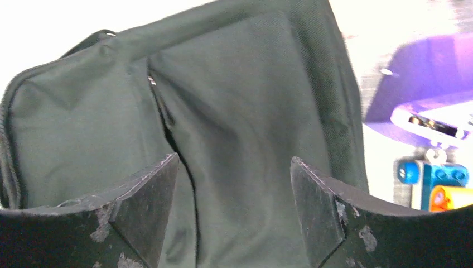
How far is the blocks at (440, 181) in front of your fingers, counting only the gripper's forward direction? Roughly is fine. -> 4 centimeters
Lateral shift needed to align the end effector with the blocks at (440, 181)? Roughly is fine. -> Right by 22 centimeters
